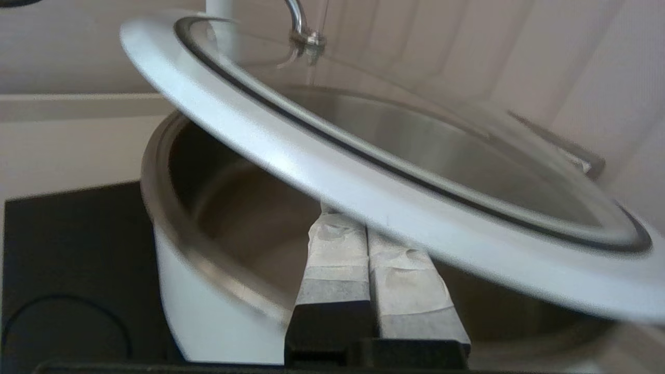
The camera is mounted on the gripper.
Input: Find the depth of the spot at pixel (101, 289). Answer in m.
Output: 0.231 m.
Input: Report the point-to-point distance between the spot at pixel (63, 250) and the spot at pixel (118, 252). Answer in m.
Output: 0.038 m.
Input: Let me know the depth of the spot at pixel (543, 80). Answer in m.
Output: 0.352 m.
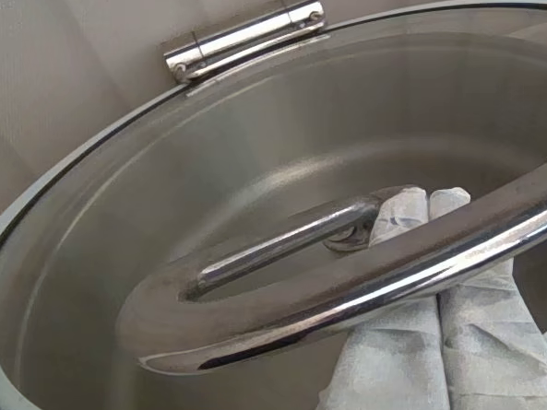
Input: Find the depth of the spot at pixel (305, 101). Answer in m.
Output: 0.388 m.
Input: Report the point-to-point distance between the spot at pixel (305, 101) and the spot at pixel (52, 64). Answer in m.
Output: 0.165 m.
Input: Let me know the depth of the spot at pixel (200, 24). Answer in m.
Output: 0.441 m.
